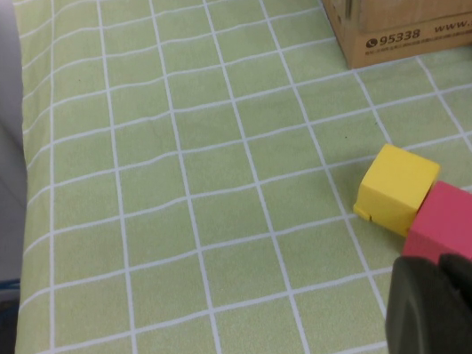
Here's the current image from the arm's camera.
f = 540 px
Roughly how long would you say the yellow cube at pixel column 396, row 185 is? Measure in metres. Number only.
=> 0.049
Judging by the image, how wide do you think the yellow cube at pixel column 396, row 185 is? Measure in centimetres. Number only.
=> 3.4
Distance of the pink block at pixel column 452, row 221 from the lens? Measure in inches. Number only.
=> 11.8
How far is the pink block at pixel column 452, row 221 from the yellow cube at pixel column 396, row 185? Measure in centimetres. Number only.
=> 3.6
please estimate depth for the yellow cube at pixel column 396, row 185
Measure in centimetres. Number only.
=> 31.8
